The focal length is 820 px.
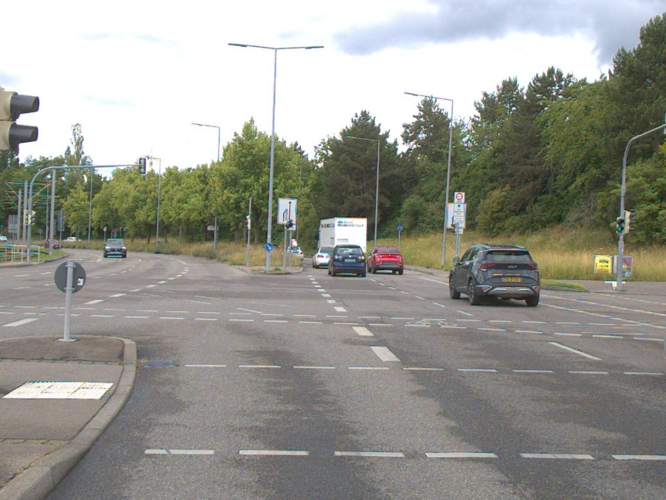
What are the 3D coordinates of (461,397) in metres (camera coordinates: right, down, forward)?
(1.29, 1.41, 8.27)

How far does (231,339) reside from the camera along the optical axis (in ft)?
41.7

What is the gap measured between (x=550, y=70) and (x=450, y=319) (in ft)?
192

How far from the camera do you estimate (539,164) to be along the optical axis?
232ft

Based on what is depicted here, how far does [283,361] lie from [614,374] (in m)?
4.14

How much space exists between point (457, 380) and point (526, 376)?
983 millimetres

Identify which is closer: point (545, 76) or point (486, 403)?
point (486, 403)

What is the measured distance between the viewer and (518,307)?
21855 mm

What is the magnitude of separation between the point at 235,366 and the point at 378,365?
1.81 metres

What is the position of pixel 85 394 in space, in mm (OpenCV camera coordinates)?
(-2393, 1328, 7833)

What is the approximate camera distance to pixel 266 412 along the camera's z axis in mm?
7531

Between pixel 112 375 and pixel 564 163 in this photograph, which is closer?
pixel 112 375

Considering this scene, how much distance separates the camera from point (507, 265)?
21775 mm

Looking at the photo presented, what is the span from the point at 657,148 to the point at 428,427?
5106 centimetres

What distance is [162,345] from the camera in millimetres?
11788

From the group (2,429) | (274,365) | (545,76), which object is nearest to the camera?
(2,429)

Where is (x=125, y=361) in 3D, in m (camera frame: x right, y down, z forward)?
(-2.59, 1.32, 10.12)

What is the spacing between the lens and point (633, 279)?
3807cm

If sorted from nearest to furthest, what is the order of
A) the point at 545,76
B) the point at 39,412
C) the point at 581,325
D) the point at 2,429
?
the point at 2,429, the point at 39,412, the point at 581,325, the point at 545,76

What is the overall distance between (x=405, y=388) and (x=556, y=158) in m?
63.0

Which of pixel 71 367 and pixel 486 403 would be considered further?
pixel 71 367

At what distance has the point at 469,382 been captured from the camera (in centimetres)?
924

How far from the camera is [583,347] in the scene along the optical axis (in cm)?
1279
